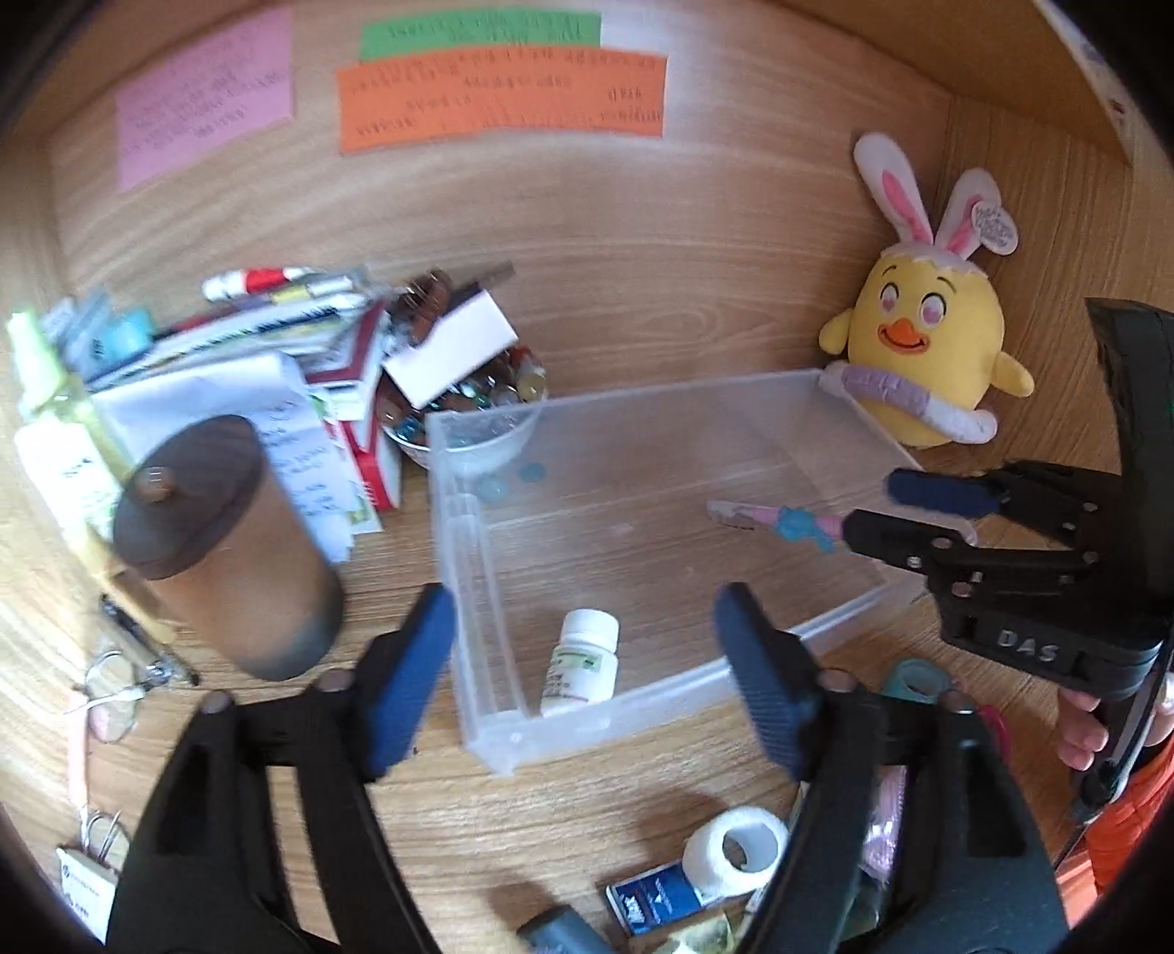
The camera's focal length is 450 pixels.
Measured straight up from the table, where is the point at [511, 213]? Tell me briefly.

It's 15.5 centimeters up.

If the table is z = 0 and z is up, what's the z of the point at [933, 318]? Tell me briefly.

Its height is 12.8 centimeters.

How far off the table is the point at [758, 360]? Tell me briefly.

It's 2.0 centimeters up.

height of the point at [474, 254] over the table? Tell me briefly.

It's 12.8 centimeters up.

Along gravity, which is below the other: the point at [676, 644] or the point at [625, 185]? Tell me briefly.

It's the point at [676, 644].

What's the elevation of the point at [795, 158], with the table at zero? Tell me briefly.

Its height is 21.4 centimeters.

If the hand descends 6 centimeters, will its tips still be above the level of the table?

yes

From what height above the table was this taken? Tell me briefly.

The camera is at 21.2 centimeters.

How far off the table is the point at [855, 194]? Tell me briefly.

It's 19.6 centimeters up.

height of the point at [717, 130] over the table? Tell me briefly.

Its height is 22.3 centimeters.

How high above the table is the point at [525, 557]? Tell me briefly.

Its height is 0.0 centimeters.

